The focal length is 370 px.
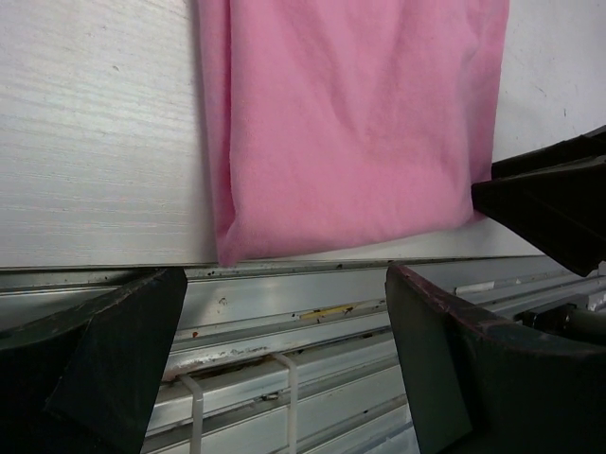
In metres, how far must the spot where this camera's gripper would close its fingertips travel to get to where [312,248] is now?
0.016

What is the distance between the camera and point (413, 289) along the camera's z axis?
11.4cm

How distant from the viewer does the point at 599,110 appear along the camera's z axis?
0.469 meters

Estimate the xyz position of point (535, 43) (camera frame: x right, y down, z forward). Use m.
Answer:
(0.212, -0.166, 0.326)

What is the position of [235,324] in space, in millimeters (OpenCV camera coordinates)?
(-27, 42, 167)

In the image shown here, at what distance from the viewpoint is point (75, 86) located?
0.363ft

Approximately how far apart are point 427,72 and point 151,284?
166 millimetres

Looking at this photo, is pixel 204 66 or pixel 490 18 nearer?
pixel 204 66

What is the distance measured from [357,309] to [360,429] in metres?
0.070

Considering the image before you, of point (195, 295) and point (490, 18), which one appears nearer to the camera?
point (195, 295)

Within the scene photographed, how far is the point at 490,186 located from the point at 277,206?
157 millimetres

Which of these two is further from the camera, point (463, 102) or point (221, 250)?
point (463, 102)

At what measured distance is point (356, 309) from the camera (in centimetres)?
22.0

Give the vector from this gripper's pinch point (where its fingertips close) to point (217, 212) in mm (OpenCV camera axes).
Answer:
(-24, -23, -13)

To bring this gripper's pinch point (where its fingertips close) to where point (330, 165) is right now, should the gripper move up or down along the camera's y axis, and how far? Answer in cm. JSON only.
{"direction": "up", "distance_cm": 4.5}

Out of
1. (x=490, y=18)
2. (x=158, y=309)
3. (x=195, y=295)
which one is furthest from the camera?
(x=490, y=18)

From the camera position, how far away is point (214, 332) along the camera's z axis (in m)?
0.161

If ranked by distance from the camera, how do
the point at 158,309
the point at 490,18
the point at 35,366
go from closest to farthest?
1. the point at 35,366
2. the point at 158,309
3. the point at 490,18

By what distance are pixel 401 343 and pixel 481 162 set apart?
17.2cm

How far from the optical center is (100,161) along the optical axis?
0.384 ft

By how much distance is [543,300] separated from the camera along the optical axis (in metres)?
0.408

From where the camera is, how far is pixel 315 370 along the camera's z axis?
190 mm

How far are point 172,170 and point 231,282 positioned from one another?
0.056 metres

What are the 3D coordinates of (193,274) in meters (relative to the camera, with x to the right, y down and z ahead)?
(-0.042, 0.018, 0.152)

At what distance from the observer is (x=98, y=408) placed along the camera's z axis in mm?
89

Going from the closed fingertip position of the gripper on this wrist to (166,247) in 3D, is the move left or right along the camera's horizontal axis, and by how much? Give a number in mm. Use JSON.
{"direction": "left", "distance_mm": 41}

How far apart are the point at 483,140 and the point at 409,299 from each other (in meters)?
0.173
